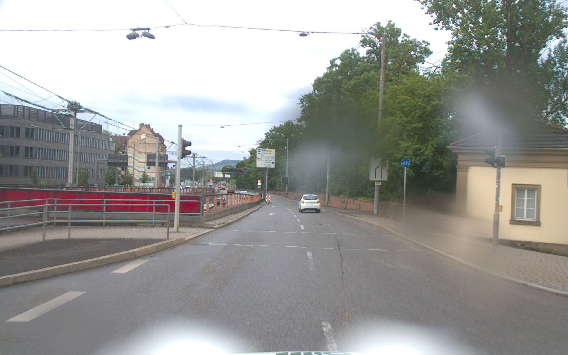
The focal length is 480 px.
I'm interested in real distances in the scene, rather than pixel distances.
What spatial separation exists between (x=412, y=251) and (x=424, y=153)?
16206mm

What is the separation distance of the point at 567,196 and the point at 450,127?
8217 mm

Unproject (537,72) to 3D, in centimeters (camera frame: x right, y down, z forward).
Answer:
(1957, -762, 3762)

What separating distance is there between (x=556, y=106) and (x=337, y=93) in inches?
1130

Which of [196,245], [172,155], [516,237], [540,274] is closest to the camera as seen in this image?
[540,274]

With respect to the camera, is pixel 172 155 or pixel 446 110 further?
pixel 172 155

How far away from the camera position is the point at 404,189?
32680mm

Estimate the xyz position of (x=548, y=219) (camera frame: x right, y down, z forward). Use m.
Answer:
(11.69, 1.95, 21.53)

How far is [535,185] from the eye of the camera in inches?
857

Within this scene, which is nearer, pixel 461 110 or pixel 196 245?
pixel 196 245

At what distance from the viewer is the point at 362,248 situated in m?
12.8

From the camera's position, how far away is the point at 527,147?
71.8 ft

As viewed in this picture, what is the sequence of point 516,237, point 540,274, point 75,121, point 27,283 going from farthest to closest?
point 75,121
point 516,237
point 540,274
point 27,283

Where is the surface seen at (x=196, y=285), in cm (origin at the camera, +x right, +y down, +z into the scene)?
(-137, 157, 713)

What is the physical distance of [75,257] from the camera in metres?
9.58

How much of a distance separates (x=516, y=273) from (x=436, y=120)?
73.1 feet

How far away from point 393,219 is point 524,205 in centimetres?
706

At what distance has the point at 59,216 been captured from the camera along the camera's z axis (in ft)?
56.3

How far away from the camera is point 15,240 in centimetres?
1352

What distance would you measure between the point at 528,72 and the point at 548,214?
2304 cm

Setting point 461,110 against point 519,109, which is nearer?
point 461,110

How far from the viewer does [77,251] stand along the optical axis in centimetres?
1085

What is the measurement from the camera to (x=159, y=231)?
1678cm
